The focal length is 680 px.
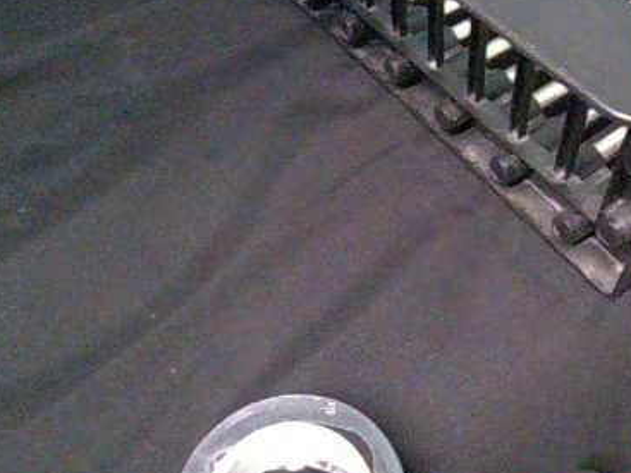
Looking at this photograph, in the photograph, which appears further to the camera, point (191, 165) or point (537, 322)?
point (191, 165)

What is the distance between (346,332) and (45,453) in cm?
9.8

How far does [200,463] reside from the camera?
0.595 ft

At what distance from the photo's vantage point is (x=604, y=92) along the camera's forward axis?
0.471 ft

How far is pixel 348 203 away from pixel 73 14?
179 millimetres

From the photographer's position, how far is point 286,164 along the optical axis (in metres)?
0.265

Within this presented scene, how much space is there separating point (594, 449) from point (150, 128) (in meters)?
0.208

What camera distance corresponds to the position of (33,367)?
0.757 ft

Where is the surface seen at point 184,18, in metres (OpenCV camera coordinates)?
(-0.058, -0.099, 0.327)

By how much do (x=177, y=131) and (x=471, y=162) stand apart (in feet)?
0.389

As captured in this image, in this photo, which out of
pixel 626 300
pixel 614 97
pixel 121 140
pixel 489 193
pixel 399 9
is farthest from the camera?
pixel 121 140

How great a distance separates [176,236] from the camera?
0.831 feet

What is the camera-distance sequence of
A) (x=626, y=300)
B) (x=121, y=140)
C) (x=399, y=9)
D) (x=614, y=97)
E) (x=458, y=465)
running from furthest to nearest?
(x=121, y=140)
(x=399, y=9)
(x=626, y=300)
(x=458, y=465)
(x=614, y=97)

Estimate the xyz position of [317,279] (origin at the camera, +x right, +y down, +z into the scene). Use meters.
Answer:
(0.001, 0.015, 0.232)

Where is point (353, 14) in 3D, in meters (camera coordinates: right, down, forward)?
(0.017, -0.093, 0.292)

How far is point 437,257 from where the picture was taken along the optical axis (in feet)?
0.751

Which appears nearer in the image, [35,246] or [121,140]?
[35,246]

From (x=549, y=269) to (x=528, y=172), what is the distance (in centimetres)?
3.7

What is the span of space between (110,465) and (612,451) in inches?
5.82

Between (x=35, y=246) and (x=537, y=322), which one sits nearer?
(x=537, y=322)

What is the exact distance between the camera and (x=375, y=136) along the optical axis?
0.266 metres

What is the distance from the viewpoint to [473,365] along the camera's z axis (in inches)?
8.02

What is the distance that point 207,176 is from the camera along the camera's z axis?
268 millimetres
